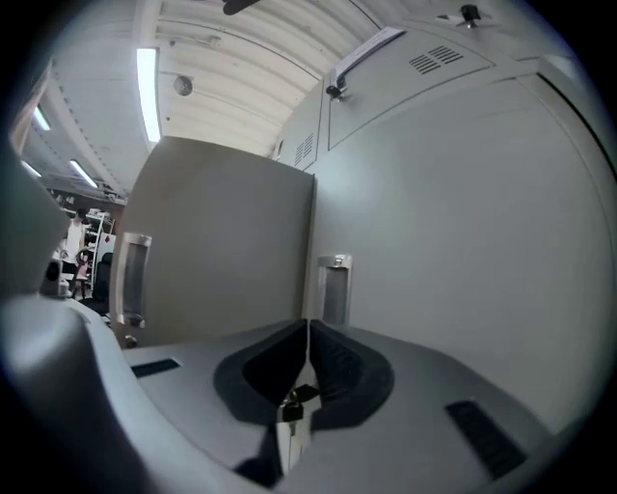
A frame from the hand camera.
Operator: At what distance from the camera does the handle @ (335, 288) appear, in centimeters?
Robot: That's 14.3 centimeters.
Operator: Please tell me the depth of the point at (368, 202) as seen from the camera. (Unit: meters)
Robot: The depth is 0.134 meters.
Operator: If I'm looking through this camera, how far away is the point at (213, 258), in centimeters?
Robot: Around 15.1 centimeters.
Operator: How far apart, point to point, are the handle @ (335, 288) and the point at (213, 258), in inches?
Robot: I'd say 5.6 inches.
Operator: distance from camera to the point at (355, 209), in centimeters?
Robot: 14.6 centimeters.
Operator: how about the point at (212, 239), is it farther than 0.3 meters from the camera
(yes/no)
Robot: no
